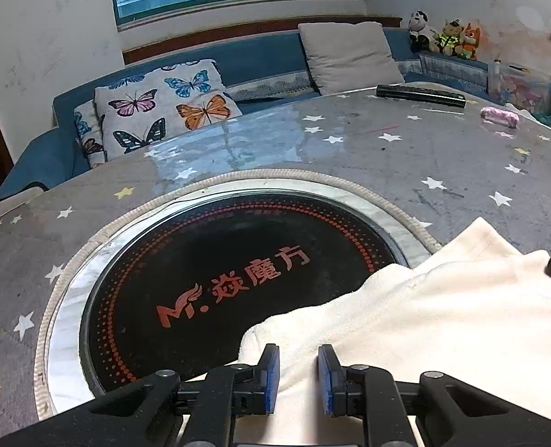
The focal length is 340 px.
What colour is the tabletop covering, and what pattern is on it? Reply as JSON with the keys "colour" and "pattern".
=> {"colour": "grey", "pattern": "stars"}
Find the distance between the black disc near 228,279 and the camera. I need it in metres. Format: JSON
=> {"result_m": 0.2}
Depth of the spot at pixel 92,87 from the viewer in metres? Format: JSON
=> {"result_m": 1.4}
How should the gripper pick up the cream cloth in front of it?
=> Pinch a raised fold of the cloth between the jaws and lift it slowly so that it doesn't slip or drag other things along.
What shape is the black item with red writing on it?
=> It is round and flat.
